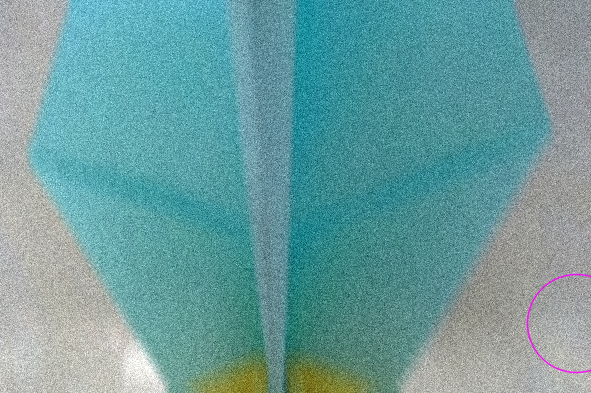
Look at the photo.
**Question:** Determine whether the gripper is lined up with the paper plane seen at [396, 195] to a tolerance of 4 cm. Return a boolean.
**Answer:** false

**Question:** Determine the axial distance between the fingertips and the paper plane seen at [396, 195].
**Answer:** roughly 1.1 cm

